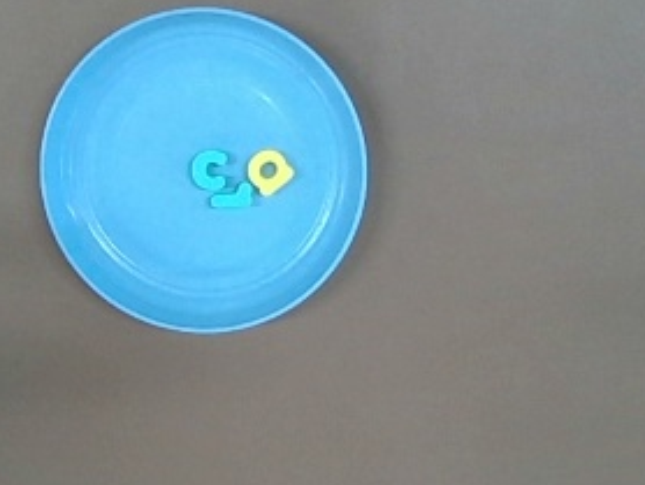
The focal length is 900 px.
Operator: I'm checking: the blue plate at (149, 251) further than 100 cm from the camera? Return a boolean.
Robot: False
Operator: camera to the spot at (363, 377) distance pls
(in centimeters) Round it.
Robot: 59
Operator: The spot at (592, 158) is how far from the camera, in centimeters? Round it.
Robot: 57
Operator: How far does the camera sit from the spot at (128, 140), in centimeters? Round it.
Robot: 54
Operator: What's the distance to the spot at (284, 295) from the camera position, in centimeters? Round it.
Robot: 56
Operator: In this picture, how far from the camera is the spot at (441, 353), in centimeters? Round it.
Robot: 59
Operator: Any idea how far the blue plate at (149, 251) is from the spot at (330, 460), in centimeters? Round it.
Robot: 18
